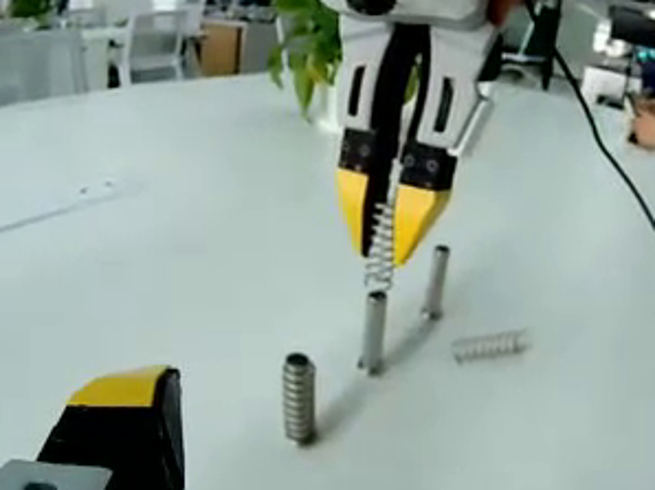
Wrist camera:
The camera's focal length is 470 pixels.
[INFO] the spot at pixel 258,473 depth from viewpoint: 21.9 cm
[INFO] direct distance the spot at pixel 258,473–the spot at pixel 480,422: 12.9 cm
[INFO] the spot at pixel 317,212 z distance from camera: 50.1 cm
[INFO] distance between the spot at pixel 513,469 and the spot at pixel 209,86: 108.4 cm
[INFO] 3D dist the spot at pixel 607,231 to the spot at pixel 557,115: 85.3 cm
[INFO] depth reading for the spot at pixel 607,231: 49.4 cm
